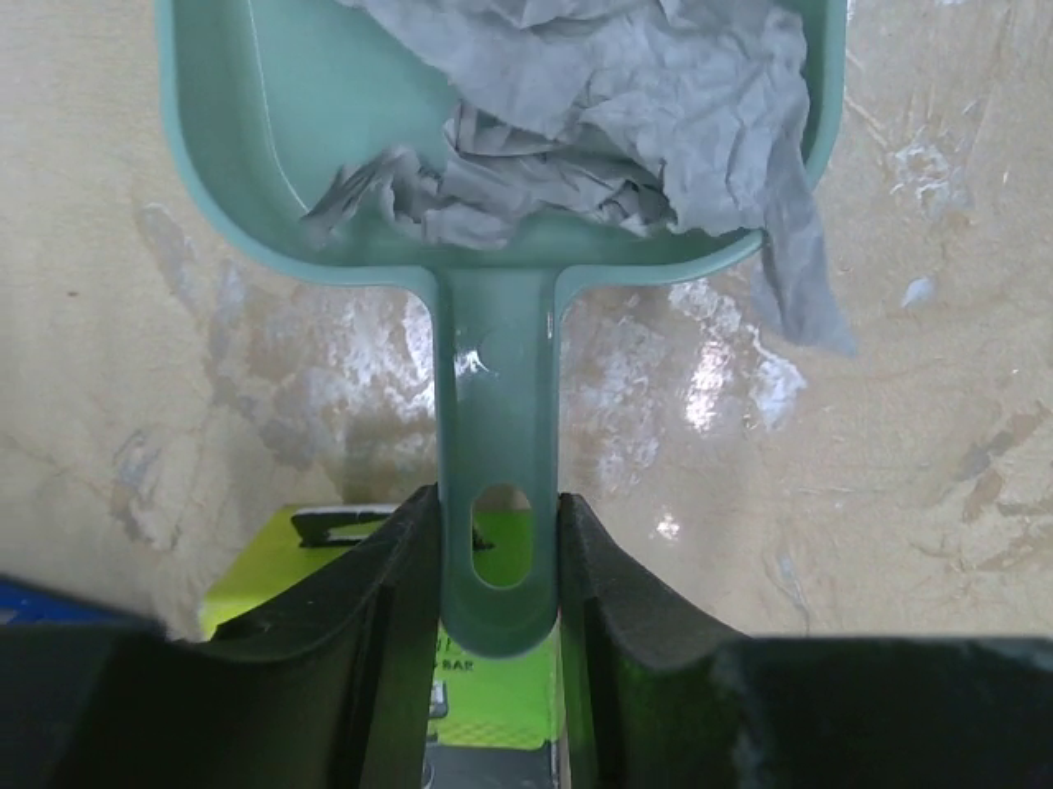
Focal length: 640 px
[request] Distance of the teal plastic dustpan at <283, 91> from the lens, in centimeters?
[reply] 15.2
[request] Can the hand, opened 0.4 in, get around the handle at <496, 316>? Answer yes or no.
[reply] No
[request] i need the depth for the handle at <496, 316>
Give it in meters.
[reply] 0.138
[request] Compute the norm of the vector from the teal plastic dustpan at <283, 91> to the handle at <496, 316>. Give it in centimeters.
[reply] 7.7
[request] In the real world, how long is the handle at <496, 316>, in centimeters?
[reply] 8.6
